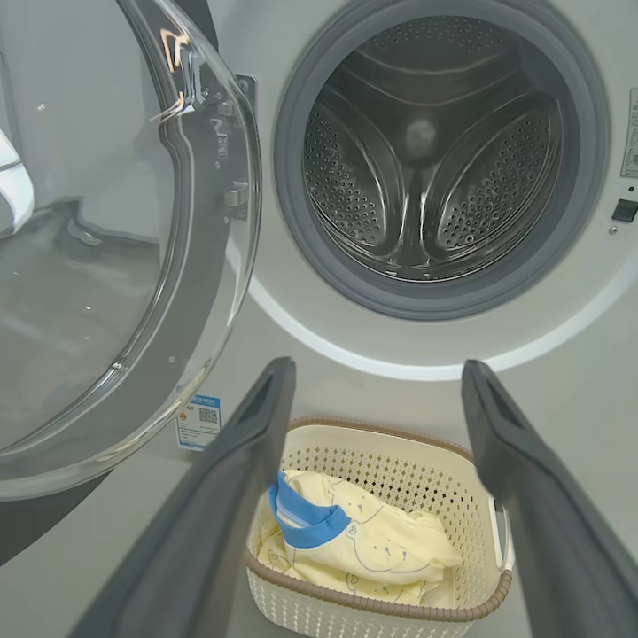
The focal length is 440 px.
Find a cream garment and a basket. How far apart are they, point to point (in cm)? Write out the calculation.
Cream garment: pixel (370, 550), depth ≈ 46.2 cm
Basket: pixel (406, 466), depth ≈ 57.5 cm
Gap across the image ≈ 6.8 cm
Depth gap = 57.5 − 46.2 = 11.3 cm
Straight-line distance = √(gap across the image² + depth gap²) = √(6.8² + 11.3²) = 13.2 cm
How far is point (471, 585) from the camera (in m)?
0.467
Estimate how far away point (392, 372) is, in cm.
53.2
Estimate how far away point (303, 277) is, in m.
0.490
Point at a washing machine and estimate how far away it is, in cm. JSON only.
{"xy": [441, 260], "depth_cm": 51.1}
